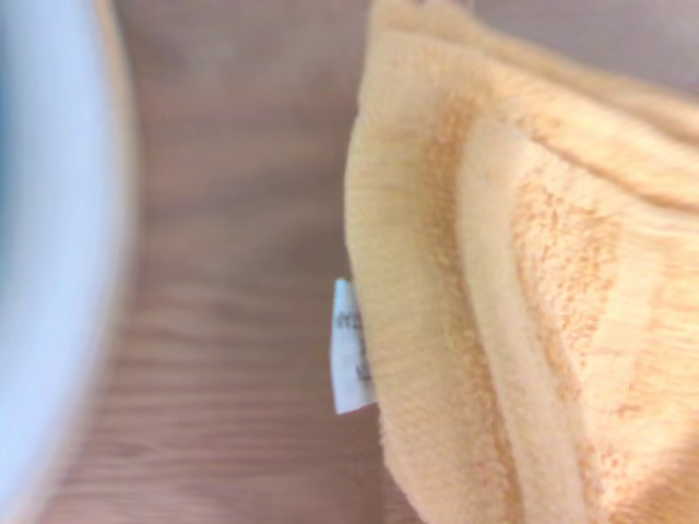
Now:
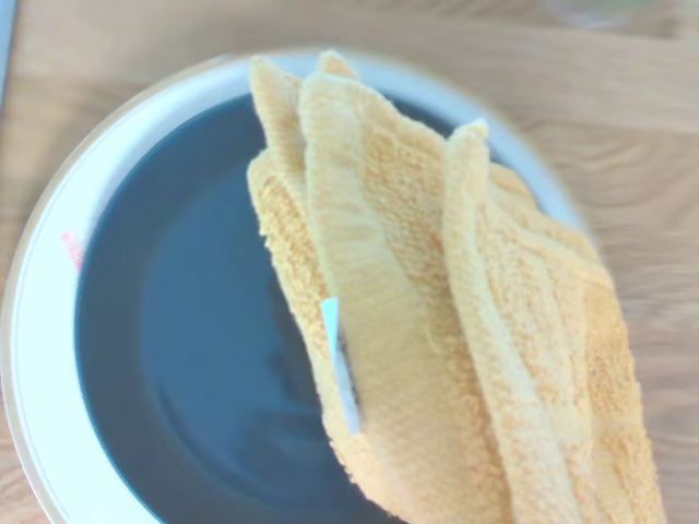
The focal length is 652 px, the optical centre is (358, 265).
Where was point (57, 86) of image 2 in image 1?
out of view
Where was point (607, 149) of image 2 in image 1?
out of view
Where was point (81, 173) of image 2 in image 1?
out of view
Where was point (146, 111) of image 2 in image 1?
out of view
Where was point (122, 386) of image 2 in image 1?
out of view
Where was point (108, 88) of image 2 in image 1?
out of view
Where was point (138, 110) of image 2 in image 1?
out of view
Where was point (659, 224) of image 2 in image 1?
out of view
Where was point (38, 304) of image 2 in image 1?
out of view
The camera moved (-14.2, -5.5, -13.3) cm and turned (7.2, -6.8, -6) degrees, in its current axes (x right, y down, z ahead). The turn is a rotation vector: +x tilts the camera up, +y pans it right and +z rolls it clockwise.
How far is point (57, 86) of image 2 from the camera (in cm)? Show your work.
In image 1: out of view, so can't triangulate
Depth ≈ 30.3 cm
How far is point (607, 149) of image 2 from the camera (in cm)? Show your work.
In image 1: out of view, so can't triangulate
Depth ≈ 33.0 cm
